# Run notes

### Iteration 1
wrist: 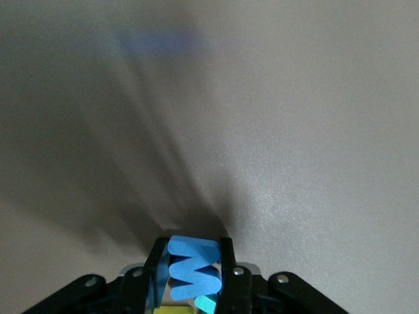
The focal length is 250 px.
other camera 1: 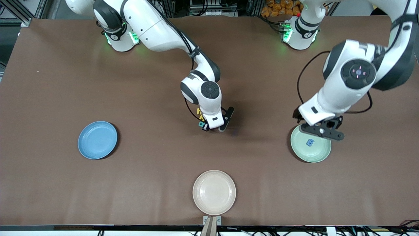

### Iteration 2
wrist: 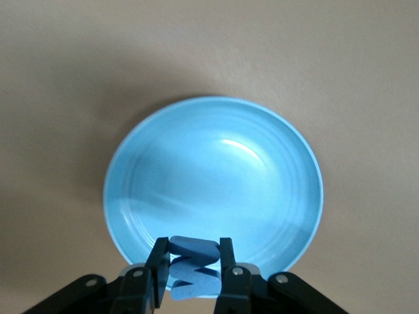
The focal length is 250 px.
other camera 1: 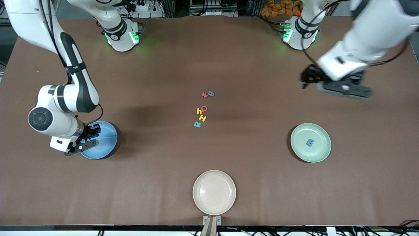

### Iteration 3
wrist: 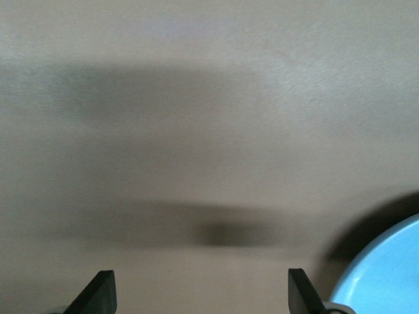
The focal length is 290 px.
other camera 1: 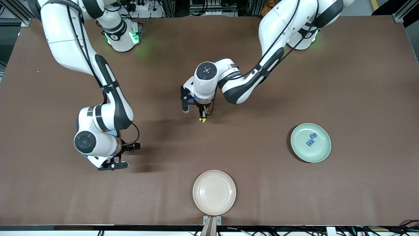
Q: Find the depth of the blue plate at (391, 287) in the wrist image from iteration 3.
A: 8.0 in.
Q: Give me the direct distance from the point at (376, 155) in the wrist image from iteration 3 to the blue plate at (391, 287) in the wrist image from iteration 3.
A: 4.0 in.
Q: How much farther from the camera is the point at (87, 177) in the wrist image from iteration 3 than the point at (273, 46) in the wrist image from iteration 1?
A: 2.0 in.
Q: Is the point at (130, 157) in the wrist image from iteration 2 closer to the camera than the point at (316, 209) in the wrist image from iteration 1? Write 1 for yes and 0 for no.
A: 0
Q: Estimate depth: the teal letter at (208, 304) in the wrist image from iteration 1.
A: 6.0 in.
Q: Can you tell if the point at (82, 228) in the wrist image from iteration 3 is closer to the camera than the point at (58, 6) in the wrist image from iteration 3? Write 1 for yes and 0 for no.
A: 0
